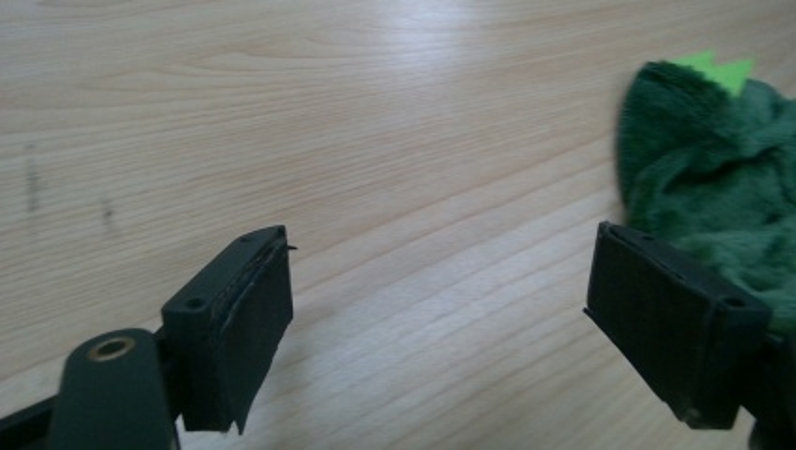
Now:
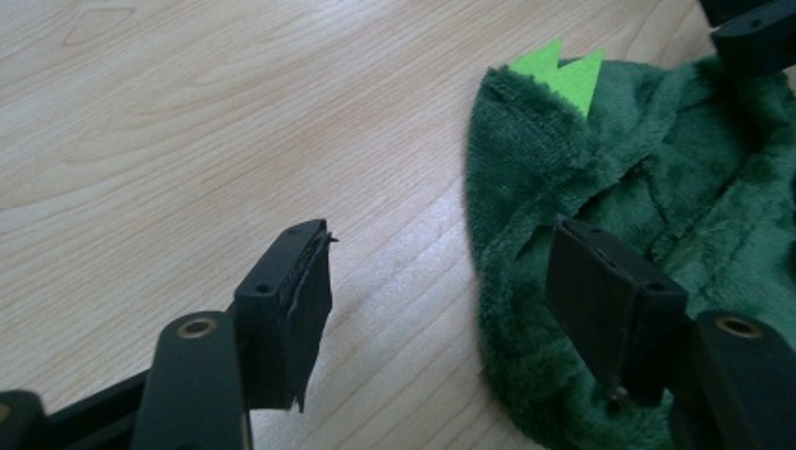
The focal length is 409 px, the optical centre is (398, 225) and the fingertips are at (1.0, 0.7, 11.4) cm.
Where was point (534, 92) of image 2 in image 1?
[693, 75]
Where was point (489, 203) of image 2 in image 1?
[641, 148]
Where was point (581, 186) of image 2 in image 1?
[724, 146]
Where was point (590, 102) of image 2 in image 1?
[739, 89]
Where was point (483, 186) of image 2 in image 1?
[637, 136]
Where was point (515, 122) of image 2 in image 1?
[671, 95]
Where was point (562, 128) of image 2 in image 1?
[714, 100]
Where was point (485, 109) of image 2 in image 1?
[642, 86]
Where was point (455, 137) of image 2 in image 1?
[606, 106]
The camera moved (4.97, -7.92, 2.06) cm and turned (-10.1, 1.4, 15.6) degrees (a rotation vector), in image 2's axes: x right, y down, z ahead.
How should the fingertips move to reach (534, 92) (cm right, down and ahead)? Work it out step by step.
In image 1: (693, 75)
Lens distortion: small
Without the rotation = (693, 75) rotated by (10.1, -1.4, -15.6) degrees = (642, -92)
Shift in y = -92 - 92 = -184 px
Pixels from centre = -92 - 225 = -317 px
Depth = (focal length * move down - pixels from centre * move ahead) / shift = (409 * (-7.92) - (-317) * 2.06) / (-184) = (-3239.28 - (-653.02)) / (-184) = -2586.26 / (-184) = 14.1 cm
Right of the camera = (x - centre x) * depth / focal length = (534 - 398) * 14.1 / 409 = 4.7 cm
Down from the camera = (y - centre y) * depth / focal length = (92 - 225) * 14.1 / 409 = -4.6 cm
From the fingertips = (right, down, depth) - fingertips = (4.7, -4.6, 14.1) - (1.0, 0.7, 11.4) = (3.7, -5.3, 2.7) cm
Is that point where the fingertips would close? no
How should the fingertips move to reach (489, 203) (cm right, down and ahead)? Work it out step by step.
In image 1: (641, 148)
Lens distortion: small
Without the rotation = (641, 148) rotated by (10.1, -1.4, -15.6) degrees = (602, 6)
Shift in y = 6 - 203 = -197 px
Pixels from centre = 6 - 225 = -219 px
Depth = (focal length * move down - pixels from centre * move ahead) / shift = (409 * (-7.92) - (-219) * 2.06) / (-197) = (-3239.28 - (-451.14)) / (-197) = -2788.14 / (-197) = 14.2 cm
Right of the camera = (x - centre x) * depth / focal length = (489 - 398) * 14.2 / 409 = 3.2 cm
Down from the camera = (y - centre y) * depth / focal length = (203 - 225) * 14.2 / 409 = -0.8 cm
From the fingertips = (right, down, depth) - fingertips = (3.2, -0.8, 14.2) - (1.0, 0.7, 11.4) = (2.2, -1.5, 2.8) cm
Is that point where the fingertips would close? no
